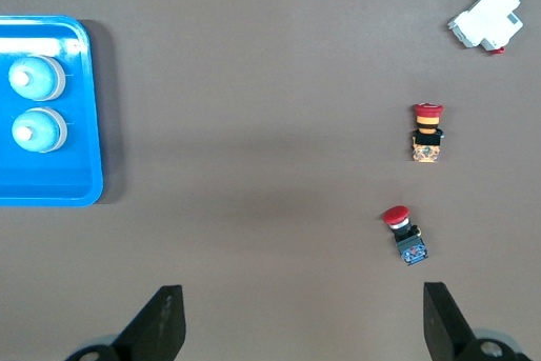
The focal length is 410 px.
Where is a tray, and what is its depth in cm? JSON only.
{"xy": [62, 177], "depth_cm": 59.7}
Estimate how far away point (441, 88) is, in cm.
55.9
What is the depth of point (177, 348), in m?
0.140
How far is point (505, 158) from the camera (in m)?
0.571
